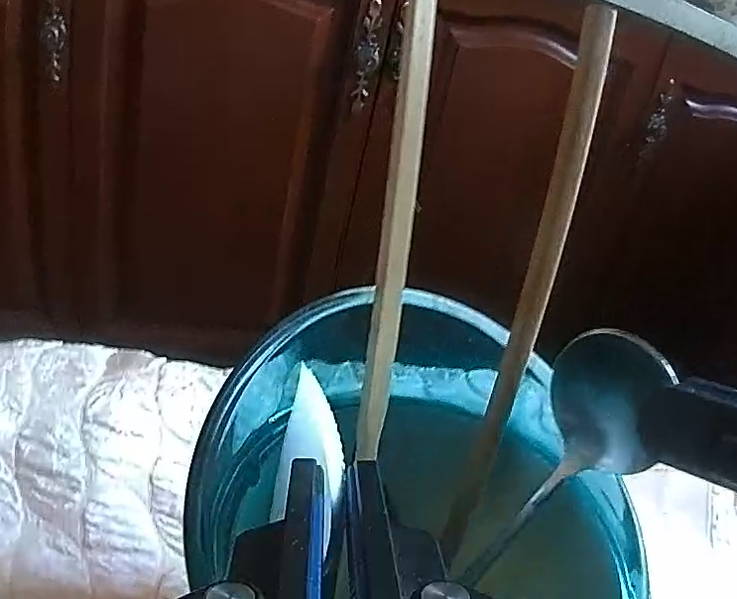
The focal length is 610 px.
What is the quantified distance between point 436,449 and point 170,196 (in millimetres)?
718

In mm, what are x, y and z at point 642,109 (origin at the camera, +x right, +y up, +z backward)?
(408, 285, -816)

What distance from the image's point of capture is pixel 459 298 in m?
0.978

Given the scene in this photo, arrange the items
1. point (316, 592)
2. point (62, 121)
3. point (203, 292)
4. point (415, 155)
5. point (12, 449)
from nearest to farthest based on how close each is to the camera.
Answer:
point (316, 592)
point (415, 155)
point (12, 449)
point (62, 121)
point (203, 292)

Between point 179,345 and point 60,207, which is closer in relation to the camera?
point 60,207

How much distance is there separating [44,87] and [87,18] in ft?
0.364

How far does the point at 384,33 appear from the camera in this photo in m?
0.719

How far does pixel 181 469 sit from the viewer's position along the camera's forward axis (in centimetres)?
22.7

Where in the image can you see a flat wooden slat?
(399,201)

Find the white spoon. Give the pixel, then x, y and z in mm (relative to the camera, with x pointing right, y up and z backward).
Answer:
[311, 423], at (-12, -26, -128)

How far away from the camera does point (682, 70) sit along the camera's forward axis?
2.567ft

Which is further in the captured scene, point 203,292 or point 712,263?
point 712,263

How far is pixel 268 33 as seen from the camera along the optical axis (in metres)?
0.698

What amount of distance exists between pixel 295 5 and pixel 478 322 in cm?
63.9

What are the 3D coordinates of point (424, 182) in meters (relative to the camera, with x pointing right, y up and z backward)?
(0.079, 0.164, -0.851)

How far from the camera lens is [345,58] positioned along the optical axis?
2.399ft

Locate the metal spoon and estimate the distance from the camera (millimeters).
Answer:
(605, 391), 149 millimeters

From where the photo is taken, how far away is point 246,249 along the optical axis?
87.3 cm

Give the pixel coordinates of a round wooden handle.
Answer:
[565,201]

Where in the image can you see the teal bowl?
(565,550)

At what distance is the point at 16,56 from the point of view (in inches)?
25.48

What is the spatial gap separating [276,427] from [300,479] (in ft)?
0.114
